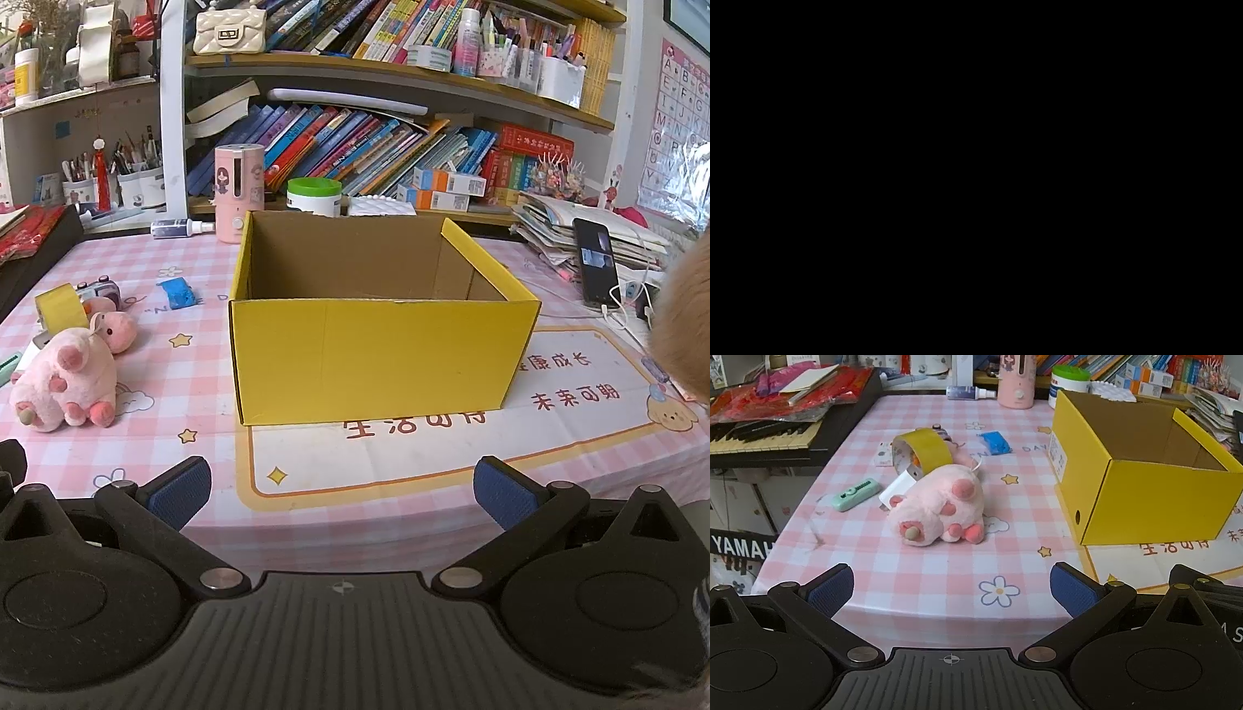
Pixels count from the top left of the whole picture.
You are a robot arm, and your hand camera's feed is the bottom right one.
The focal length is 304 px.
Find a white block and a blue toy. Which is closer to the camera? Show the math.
White block: pixel (897, 491), depth ≈ 34.6 cm
Blue toy: pixel (994, 443), depth ≈ 48.3 cm
Depths: 34.6 < 48.3
Closer: white block
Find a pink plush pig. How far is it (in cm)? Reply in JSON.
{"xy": [940, 506], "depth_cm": 30.2}
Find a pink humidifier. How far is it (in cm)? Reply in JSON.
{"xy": [1019, 373], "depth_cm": 60.6}
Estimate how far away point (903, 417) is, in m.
0.62
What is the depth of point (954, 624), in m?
0.26
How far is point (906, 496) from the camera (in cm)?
32.1
